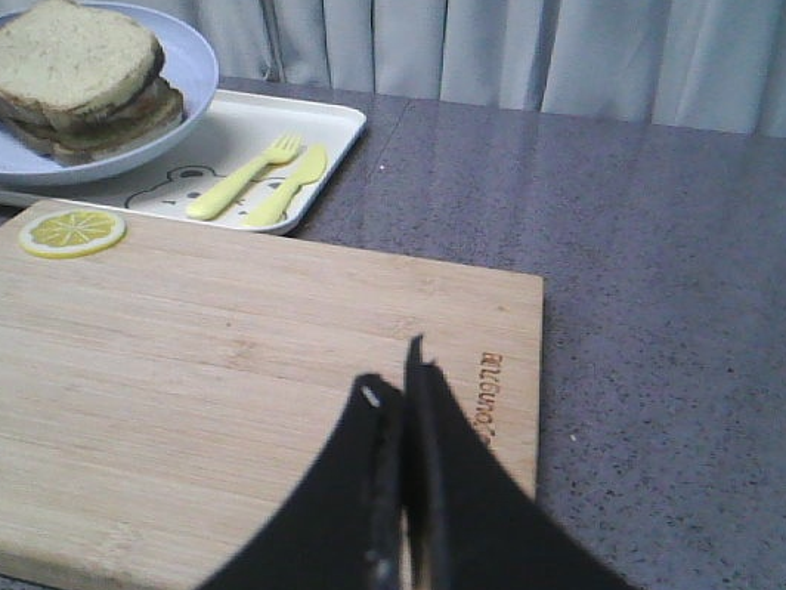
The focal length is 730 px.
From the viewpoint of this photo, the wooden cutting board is 12.7 in away.
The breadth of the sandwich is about 4.8 in.
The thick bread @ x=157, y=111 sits 20.7 in from the camera.
